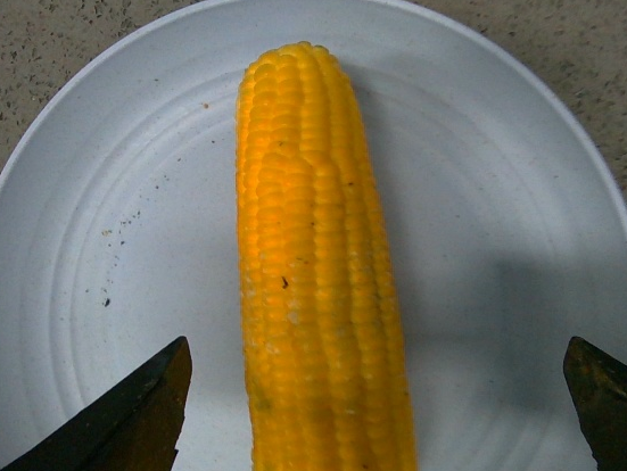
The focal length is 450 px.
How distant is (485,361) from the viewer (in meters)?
0.153

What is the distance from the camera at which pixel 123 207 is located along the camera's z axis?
0.176 m

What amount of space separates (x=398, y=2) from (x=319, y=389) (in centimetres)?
12.2

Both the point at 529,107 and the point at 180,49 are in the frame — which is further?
the point at 180,49

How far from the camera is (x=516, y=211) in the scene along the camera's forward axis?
0.154m

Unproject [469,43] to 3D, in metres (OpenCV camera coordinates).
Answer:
(0.050, -0.061, 0.143)

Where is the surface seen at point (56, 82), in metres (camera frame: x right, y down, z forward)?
(-0.107, -0.064, 0.193)

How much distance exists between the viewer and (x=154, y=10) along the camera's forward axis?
191 mm

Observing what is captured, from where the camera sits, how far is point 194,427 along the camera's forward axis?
166mm

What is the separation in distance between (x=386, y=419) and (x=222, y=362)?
7.3 centimetres

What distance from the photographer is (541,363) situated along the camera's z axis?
0.485ft

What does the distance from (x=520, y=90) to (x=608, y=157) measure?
50mm

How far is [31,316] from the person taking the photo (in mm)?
168

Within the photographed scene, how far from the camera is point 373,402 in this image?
0.117 meters

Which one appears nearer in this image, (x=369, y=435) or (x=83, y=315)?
(x=369, y=435)

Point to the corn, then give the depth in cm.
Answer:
(314, 288), 12.1 cm

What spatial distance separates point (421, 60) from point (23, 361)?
17.7 centimetres
